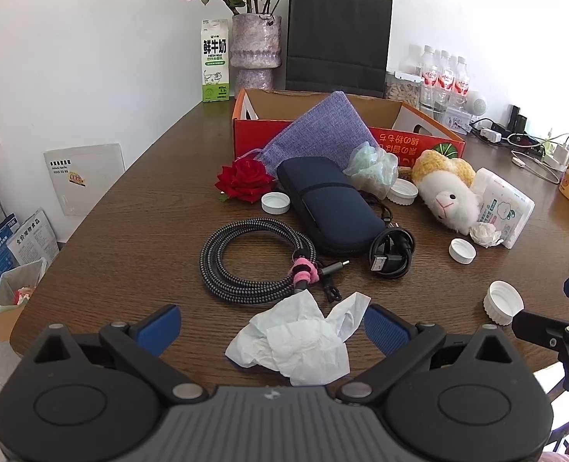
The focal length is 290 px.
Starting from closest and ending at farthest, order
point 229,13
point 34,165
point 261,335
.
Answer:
point 261,335, point 229,13, point 34,165

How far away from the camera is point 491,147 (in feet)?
2.067

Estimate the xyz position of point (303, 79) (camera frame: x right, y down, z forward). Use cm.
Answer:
(5.1, -38.4, 66.2)

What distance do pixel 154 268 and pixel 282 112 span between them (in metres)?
0.414

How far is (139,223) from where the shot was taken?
0.275 m

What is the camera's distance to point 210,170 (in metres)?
0.372

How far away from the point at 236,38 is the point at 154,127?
0.425 metres

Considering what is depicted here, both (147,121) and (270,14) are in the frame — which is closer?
(270,14)

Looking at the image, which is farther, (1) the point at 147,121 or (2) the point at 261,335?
(1) the point at 147,121

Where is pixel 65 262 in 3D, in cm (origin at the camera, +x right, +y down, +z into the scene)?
(-21.2, 3.0, 22.0)

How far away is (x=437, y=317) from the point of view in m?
0.201

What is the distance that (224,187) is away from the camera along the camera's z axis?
30.6cm

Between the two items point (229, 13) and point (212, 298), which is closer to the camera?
point (212, 298)

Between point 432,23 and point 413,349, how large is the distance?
942mm

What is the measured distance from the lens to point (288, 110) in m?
0.528

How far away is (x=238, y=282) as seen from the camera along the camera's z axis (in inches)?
8.37

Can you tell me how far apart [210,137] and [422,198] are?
356 mm

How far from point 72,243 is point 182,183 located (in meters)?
0.155

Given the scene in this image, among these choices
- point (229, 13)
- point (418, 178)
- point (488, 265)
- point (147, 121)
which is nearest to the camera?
point (488, 265)

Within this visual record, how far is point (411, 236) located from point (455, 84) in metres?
0.748

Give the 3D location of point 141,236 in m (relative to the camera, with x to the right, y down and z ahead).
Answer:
(-0.139, 0.005, 0.258)

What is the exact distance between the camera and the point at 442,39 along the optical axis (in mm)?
639

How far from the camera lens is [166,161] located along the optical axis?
394 mm
